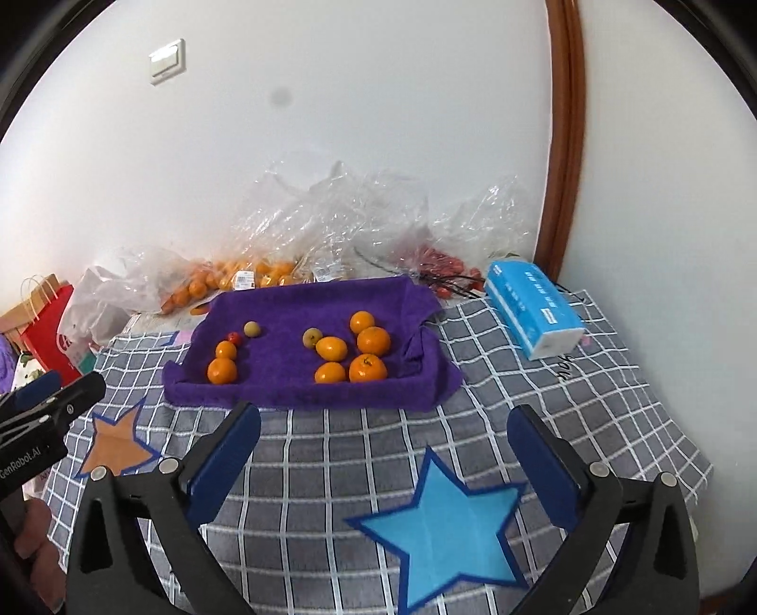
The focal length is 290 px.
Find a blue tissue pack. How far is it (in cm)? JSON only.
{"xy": [542, 321], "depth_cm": 32.4}
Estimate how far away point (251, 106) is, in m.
0.380
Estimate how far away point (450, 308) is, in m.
0.438
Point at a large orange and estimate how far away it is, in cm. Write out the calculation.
Position in the image: (374, 340)
Edges: (357, 336), (390, 344)
Apparent size = sqrt((390 - 357)^2 + (344 - 336)^2) = 34 px
Physical size ≈ 4.2 cm
Distance = focal length * physical size / apparent size = 290 * 4.2 / 34 = 35.8 cm
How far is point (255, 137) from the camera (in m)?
0.422
